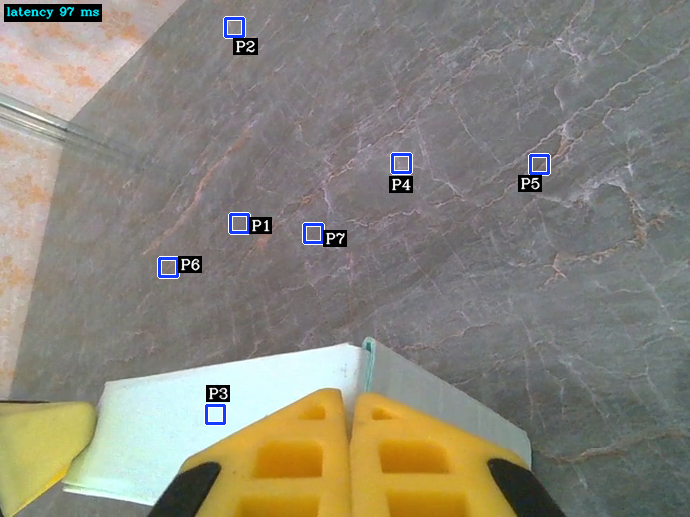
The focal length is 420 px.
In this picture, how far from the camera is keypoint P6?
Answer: 37.5 centimeters
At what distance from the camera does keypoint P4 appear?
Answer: 23.2 centimeters
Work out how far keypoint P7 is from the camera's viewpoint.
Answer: 26.4 centimeters
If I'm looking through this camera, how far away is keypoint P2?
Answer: 40.1 centimeters
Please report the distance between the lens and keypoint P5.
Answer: 18.3 centimeters
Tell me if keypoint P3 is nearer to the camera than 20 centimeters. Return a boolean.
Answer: true
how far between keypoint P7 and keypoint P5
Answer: 13.6 centimeters
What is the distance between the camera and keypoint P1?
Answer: 31.9 centimeters
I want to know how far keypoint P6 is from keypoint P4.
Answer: 24.6 centimeters
